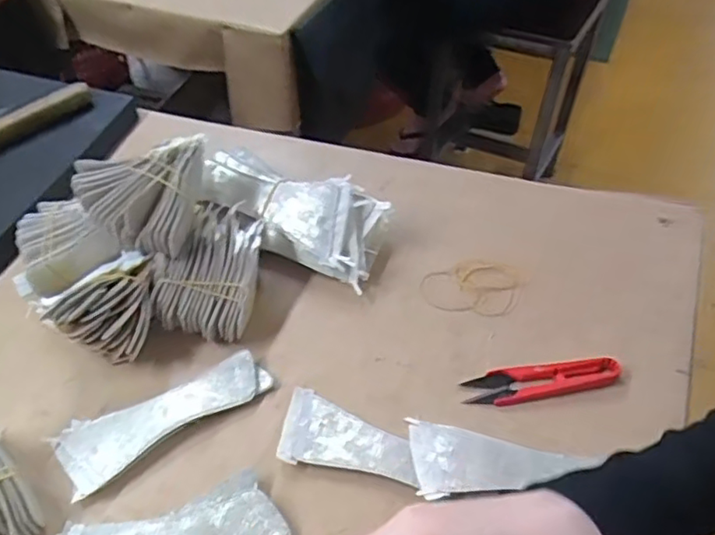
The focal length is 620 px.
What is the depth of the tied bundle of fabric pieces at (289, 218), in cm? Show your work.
Opposite edges: (203, 163), (381, 247)
Physical size ≈ 17.9 cm
Apparent size = √((381 − 203)² + (247 − 163)²) = 197 px
Depth = focal length × physical size / apparent size = 620 × 17.9 / 197 = 56.3 cm
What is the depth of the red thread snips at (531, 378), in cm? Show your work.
Opposite edges: (462, 389), (622, 368)
Physical size ≈ 12.3 cm
Apparent size = √((622 − 462)² + (389 − 368)²) = 161 px
Depth = focal length × physical size / apparent size = 620 × 12.3 / 161 = 47.4 cm
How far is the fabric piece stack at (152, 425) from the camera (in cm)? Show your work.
Opposite edges: (61, 468), (253, 356)
Physical size ≈ 17.3 cm
Apparent size = √((253 − 61)² + (468 − 356)²) = 222 px
Depth = focal length × physical size / apparent size = 620 × 17.3 / 222 = 48.3 cm
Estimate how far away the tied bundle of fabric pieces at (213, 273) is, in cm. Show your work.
Opposite edges: (207, 203), (207, 341)
Physical size ≈ 12.0 cm
Apparent size = 341 − 203 = 138 px
Depth = focal length × physical size / apparent size = 620 × 12.0 / 138 = 53.9 cm
